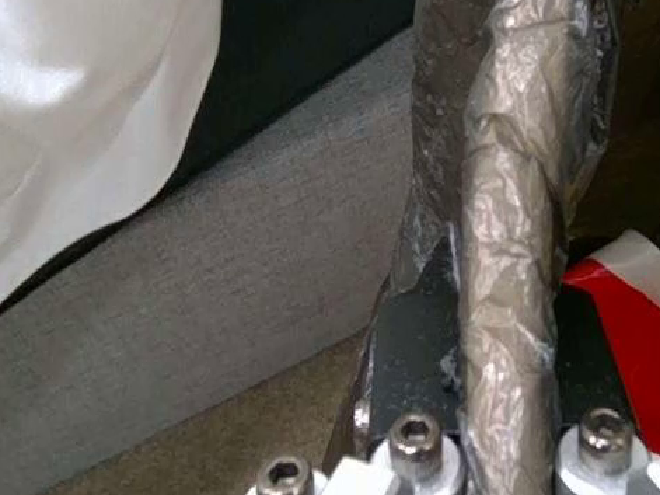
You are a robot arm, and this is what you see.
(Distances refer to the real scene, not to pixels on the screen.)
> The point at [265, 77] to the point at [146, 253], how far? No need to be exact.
0.12 m
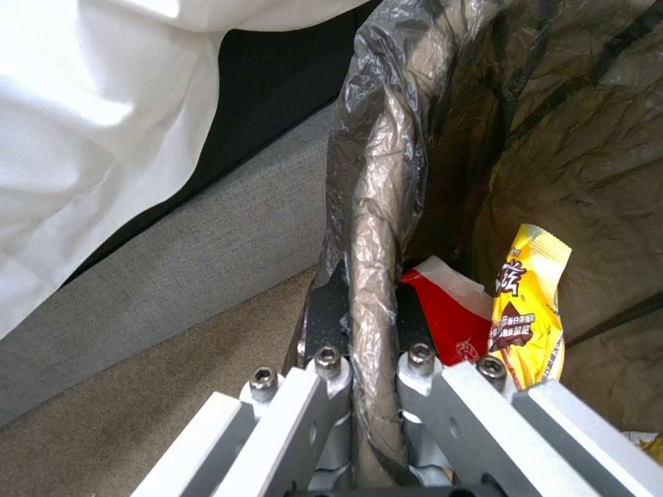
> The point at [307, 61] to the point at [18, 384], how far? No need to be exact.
0.50 m
